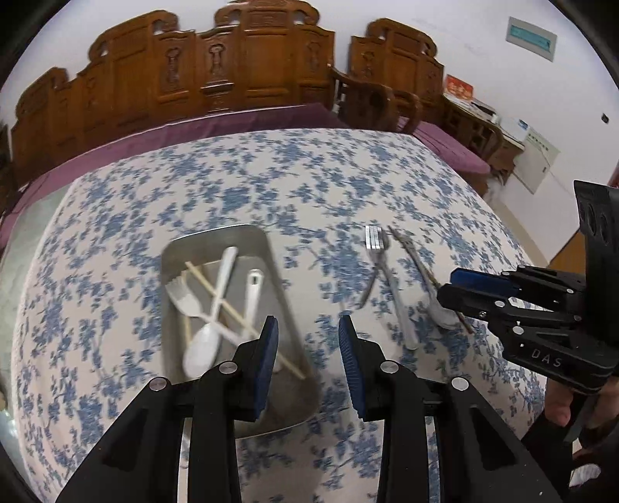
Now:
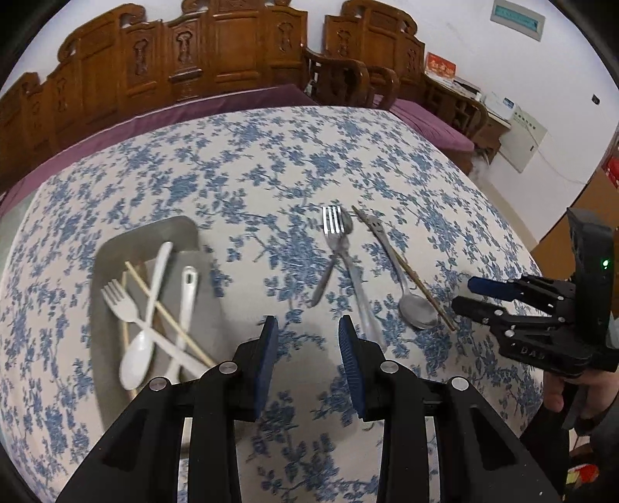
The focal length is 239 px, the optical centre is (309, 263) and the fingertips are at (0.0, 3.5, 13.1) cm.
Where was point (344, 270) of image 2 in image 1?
[384, 280]
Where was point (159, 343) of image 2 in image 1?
[226, 336]
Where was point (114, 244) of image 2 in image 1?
[179, 244]
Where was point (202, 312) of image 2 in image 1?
[266, 309]
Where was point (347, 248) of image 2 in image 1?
[385, 262]
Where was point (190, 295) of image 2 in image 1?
[255, 295]
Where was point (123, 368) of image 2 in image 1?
[187, 358]
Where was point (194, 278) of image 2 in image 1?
[260, 280]
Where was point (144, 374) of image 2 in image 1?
[210, 363]
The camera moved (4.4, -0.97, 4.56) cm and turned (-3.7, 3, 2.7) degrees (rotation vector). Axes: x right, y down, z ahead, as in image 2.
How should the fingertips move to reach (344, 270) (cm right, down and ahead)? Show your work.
Match in image 1: (384, 280)
Lens distortion: too large to triangulate
Estimated depth ≈ 26.2 cm
Right of the camera = (x - centre x) * depth / focal length = (344 - 309) * 26.2 / 239 = 3.8 cm
Down from the camera = (y - centre y) * depth / focal length = (270 - 263) * 26.2 / 239 = 0.8 cm
Offset = (right, down, depth) - fingertips = (3.8, 0.8, 26.2) - (0.0, 3.5, 13.1) = (3.8, -2.7, 13.1) cm
Is that point where the fingertips would close? no
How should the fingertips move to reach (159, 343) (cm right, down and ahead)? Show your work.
Match in image 1: (226, 336)
Lens distortion: too large to triangulate
Estimated depth ≈ 17.7 cm
Right of the camera ≈ -13.6 cm
Down from the camera ≈ 7.3 cm
Offset = (right, down, depth) - fingertips = (-13.6, 7.3, 17.7) - (0.0, 3.5, 13.1) = (-13.6, 3.8, 4.6) cm
Is that point where the fingertips would close? no
